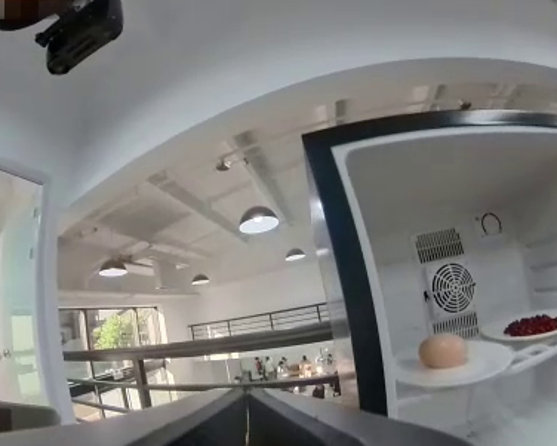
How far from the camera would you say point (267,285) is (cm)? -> About 551.5 centimetres
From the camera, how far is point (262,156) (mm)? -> About 3479 millimetres
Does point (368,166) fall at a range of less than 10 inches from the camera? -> Yes
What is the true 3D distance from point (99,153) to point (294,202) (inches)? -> About 152.8 inches
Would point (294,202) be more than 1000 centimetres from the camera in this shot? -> No
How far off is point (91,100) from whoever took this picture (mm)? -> About 1801 millimetres
